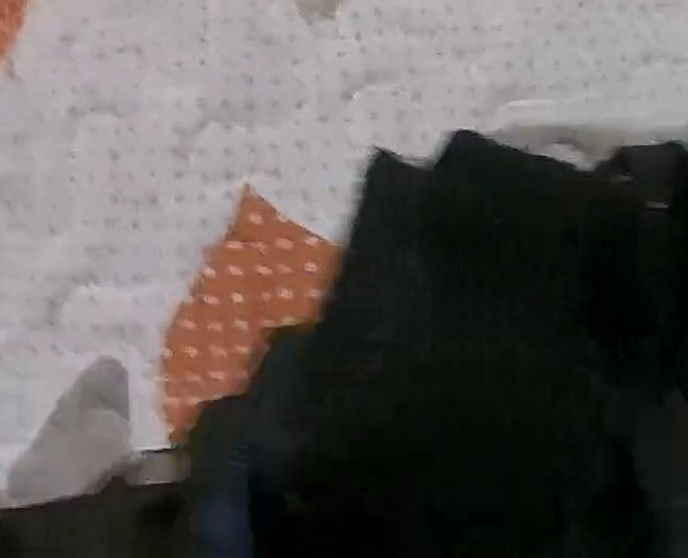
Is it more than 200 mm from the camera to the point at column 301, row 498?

no

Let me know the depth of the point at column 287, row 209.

about 133 mm

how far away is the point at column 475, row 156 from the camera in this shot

about 119 mm

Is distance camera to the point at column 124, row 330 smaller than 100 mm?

no

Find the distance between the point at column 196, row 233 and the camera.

about 133 mm

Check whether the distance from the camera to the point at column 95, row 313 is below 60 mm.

no

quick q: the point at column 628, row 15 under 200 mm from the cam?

yes

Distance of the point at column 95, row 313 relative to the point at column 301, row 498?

about 65 mm

